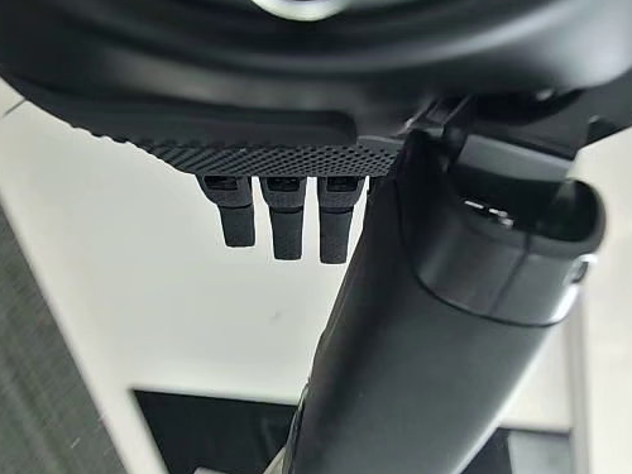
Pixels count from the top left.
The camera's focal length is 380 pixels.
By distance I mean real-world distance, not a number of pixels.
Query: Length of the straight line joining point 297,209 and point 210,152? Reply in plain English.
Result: It's about 71 millimetres.
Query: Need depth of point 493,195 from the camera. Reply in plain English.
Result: Depth: 59 millimetres.
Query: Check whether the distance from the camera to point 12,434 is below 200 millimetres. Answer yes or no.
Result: no
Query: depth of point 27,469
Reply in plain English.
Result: Around 556 millimetres.
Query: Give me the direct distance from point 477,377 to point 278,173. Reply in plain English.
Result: About 70 millimetres, straight-line.
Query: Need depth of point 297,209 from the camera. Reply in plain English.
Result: Roughly 157 millimetres from the viewpoint.
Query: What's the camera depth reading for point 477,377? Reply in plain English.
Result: Approximately 61 millimetres.
